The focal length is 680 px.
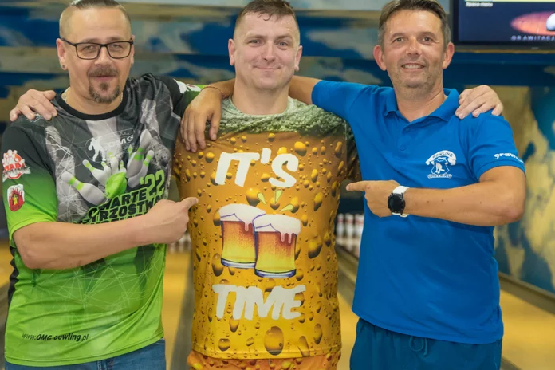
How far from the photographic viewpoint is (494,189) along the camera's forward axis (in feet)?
5.41

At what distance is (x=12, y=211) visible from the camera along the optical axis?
67.2 inches

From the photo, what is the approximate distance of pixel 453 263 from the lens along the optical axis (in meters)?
1.83

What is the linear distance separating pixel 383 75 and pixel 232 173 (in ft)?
16.1

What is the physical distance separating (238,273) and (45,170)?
0.61 meters

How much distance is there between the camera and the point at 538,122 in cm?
741

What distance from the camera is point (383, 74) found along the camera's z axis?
6.71 metres

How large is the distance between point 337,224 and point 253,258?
11.0m

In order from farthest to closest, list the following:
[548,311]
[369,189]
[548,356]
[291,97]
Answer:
[548,311], [548,356], [291,97], [369,189]

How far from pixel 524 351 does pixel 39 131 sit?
4.04m

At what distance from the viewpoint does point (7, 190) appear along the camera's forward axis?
5.62ft

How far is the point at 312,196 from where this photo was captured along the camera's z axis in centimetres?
202

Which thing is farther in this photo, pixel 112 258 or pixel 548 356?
pixel 548 356

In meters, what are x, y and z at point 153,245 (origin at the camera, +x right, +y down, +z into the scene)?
(-0.35, 0.17, 1.90)

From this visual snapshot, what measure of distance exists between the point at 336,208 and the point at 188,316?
3.57m

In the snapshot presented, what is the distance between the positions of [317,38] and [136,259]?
167 inches

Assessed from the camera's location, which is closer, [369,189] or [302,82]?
[369,189]

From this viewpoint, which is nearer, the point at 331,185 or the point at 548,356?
the point at 331,185

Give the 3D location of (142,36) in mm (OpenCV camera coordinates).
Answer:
(-1138, -1251, 5704)

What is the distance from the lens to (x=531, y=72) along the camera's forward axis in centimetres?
639

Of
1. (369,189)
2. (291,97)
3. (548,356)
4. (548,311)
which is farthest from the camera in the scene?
(548,311)

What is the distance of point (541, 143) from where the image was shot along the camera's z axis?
7341 millimetres

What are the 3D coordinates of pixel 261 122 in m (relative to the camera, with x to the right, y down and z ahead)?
(-0.05, -0.19, 2.04)
